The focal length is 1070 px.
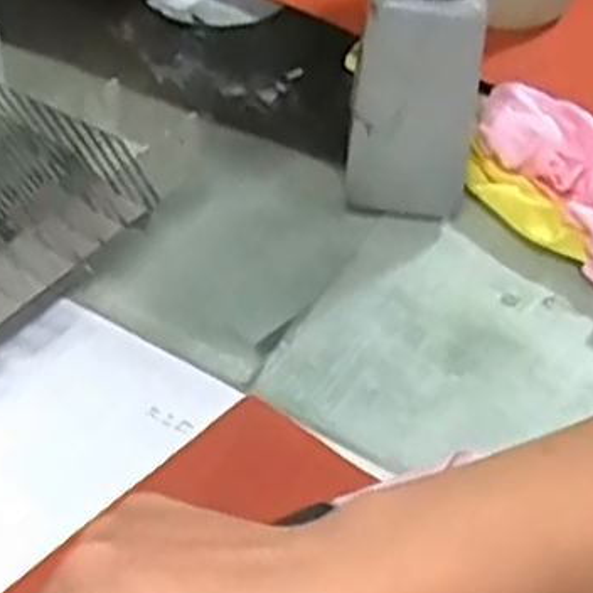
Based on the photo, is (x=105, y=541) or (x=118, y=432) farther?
(x=118, y=432)

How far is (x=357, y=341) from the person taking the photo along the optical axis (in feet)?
1.458

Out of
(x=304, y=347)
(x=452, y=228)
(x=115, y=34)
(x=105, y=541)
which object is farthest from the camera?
(x=115, y=34)

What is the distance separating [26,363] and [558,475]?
8.68 inches

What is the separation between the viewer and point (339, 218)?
1.651ft

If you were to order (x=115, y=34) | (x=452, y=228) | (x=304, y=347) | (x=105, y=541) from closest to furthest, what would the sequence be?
(x=105, y=541), (x=304, y=347), (x=452, y=228), (x=115, y=34)

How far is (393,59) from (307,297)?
0.106 metres

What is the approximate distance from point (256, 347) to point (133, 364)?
0.179ft

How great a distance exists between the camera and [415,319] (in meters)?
0.457

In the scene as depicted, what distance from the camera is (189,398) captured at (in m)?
0.408

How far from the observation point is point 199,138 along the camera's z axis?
21.39 inches

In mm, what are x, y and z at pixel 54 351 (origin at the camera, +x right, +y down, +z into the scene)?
(-93, 21, 420)

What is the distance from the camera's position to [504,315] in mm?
459

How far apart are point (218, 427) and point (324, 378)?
1.99 inches

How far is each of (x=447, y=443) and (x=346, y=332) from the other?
70mm

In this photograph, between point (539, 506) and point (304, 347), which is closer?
point (539, 506)

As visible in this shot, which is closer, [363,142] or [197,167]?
[363,142]

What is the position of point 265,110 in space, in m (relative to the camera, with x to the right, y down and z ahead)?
(-0.016, -0.095, 0.560)

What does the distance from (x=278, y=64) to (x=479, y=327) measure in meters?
0.212

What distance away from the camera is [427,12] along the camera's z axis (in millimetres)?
433

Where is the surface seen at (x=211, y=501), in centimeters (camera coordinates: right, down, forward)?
(-3.0, 7.3, 38.2)

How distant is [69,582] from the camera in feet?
0.849

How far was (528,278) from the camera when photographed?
1.558ft
